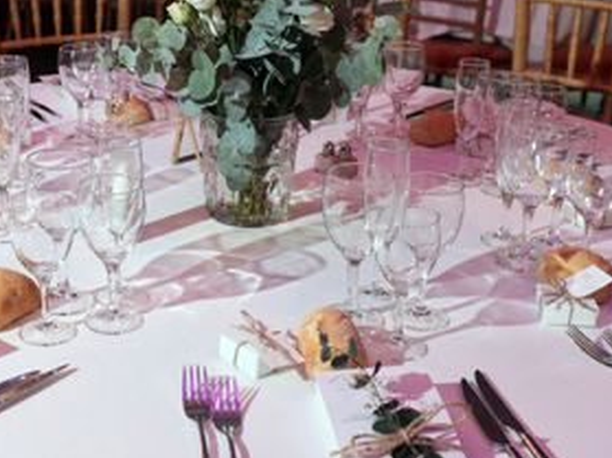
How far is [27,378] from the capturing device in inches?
45.1

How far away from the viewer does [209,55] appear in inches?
58.0

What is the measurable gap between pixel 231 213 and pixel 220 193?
37 mm

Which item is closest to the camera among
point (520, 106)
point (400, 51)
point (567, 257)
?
point (567, 257)

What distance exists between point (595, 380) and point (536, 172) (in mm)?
415

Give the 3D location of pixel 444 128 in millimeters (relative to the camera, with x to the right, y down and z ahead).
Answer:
(261, -195, 1979)

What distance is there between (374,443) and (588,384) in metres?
0.30

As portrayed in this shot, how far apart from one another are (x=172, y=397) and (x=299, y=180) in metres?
0.72

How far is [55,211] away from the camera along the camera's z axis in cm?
127

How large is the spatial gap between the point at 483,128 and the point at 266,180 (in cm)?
49

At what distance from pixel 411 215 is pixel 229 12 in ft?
1.39

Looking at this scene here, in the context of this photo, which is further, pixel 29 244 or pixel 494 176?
pixel 494 176

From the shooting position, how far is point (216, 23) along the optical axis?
1.48 meters

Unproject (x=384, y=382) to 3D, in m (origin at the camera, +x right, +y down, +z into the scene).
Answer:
(0.09, 0.17, 1.20)

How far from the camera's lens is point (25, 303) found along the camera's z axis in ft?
4.20

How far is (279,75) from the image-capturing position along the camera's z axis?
1.47 m

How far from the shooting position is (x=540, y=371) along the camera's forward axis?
1.24m

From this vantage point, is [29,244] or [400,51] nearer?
[29,244]

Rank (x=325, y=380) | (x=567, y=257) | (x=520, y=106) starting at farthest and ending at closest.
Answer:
(x=520, y=106), (x=567, y=257), (x=325, y=380)

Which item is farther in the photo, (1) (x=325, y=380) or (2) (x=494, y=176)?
(2) (x=494, y=176)

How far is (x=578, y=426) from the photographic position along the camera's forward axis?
1136mm

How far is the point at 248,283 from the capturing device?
1.41 metres

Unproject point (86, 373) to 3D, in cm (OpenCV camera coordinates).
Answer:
(-25, 17, 117)
